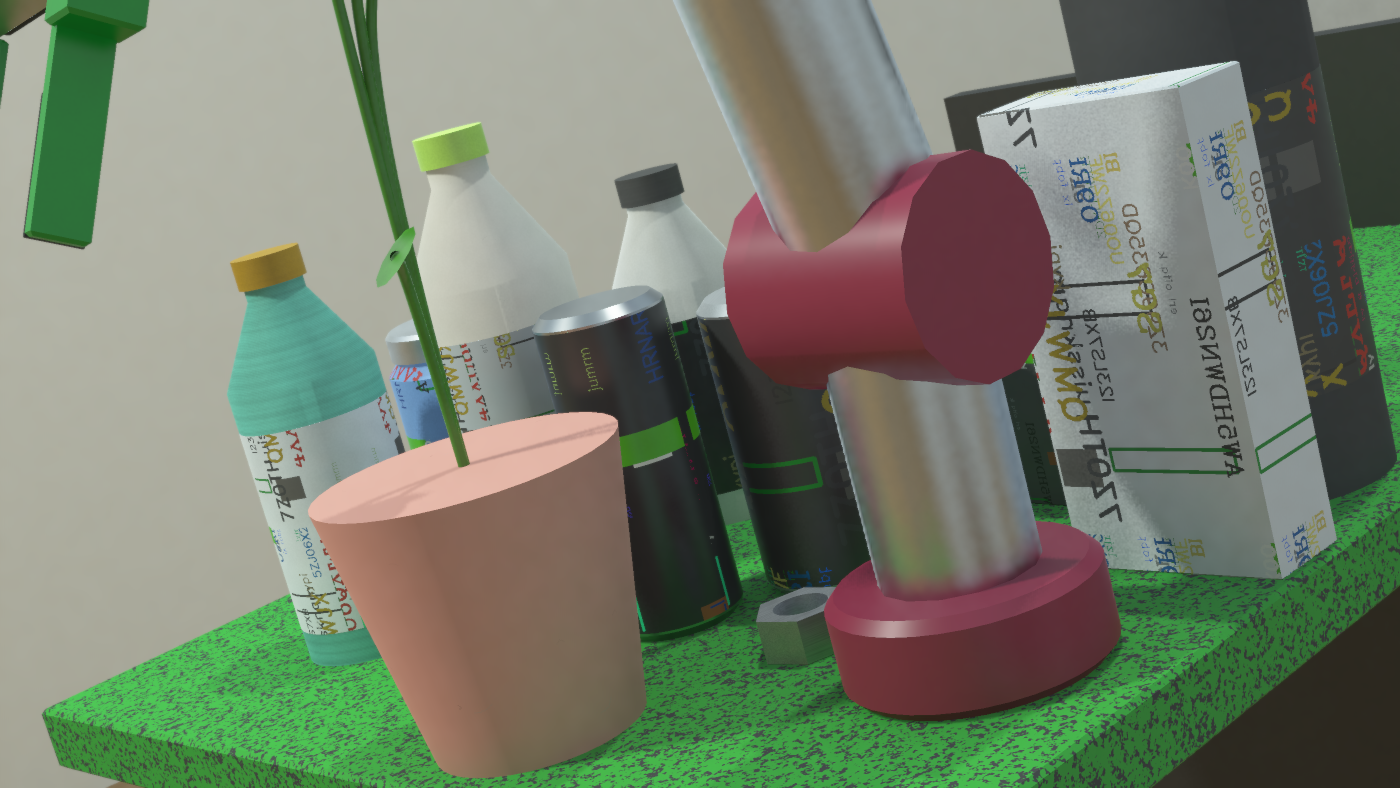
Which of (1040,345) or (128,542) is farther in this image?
(128,542)

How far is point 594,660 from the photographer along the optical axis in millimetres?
705

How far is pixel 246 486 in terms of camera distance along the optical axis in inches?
142.34

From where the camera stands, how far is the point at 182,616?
140.42 inches

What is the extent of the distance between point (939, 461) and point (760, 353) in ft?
0.23

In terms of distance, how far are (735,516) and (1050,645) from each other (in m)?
0.31

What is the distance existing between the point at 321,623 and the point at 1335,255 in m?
0.45

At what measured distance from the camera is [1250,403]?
26.94 inches

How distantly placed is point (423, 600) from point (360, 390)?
20.6 cm

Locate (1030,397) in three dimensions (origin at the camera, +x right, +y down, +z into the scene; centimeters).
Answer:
(13.4, 0.1, 83.1)

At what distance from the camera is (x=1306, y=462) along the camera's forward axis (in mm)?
706

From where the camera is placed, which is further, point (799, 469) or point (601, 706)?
point (799, 469)

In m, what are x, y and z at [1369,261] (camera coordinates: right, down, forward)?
(0.366, -0.072, 1.116)

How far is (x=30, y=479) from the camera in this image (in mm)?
3422

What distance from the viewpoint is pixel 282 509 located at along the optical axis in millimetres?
873

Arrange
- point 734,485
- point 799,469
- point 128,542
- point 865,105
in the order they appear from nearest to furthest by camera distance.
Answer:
1. point 865,105
2. point 799,469
3. point 734,485
4. point 128,542

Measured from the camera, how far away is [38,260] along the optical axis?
11.194 ft
